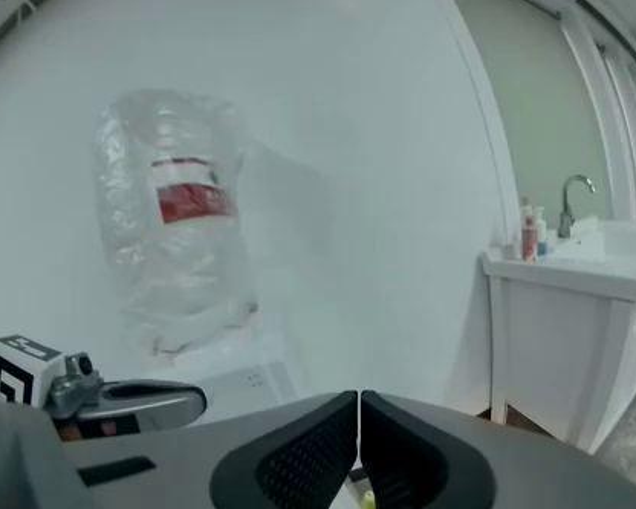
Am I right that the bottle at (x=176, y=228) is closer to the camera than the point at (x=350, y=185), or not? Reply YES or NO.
YES

